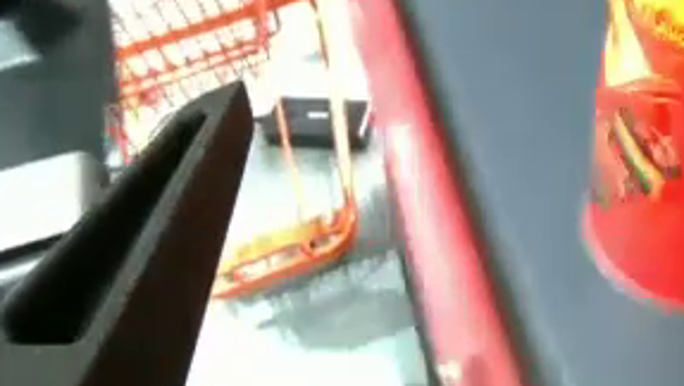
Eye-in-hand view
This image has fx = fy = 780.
Q1. Out of pixel (17, 256) and pixel (134, 370), which one is the farther away?
A. pixel (17, 256) B. pixel (134, 370)
A1. A.

Q2. Next, the distance between pixel (525, 341) and pixel (237, 299).
A. 108.8 cm B. 50.4 cm C. 23.3 cm
A2. A.

Q3. Which is the closer of the two, pixel (339, 339) or pixel (525, 341)?
A. pixel (339, 339) B. pixel (525, 341)
A3. B.

Q4. Say how far pixel (601, 260) is from pixel (339, 339).
A. 98.9 cm B. 47.3 cm C. 68.4 cm D. 32.7 cm
A4. A.

Q5. Depth reading at pixel (237, 299)?
A. 413.1 cm B. 231.0 cm C. 129.2 cm
A5. C.

Q6. Estimate the camera's range to pixel (272, 315).
A. 29.2 cm B. 60.6 cm C. 260.1 cm D. 125.5 cm
A6. D.

